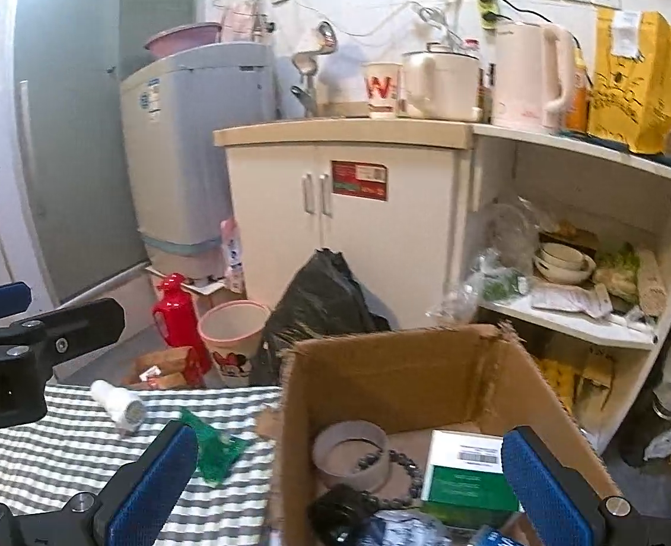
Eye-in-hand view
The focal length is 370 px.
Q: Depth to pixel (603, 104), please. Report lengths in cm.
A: ~56.0 cm
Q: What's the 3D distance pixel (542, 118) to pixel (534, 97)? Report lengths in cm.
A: ~4.6 cm
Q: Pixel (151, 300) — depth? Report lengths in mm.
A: ~1516 mm
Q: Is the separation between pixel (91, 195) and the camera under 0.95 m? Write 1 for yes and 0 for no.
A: 0
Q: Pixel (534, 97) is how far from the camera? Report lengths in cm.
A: ~58.4 cm
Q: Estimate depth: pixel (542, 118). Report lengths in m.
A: ~0.592 m
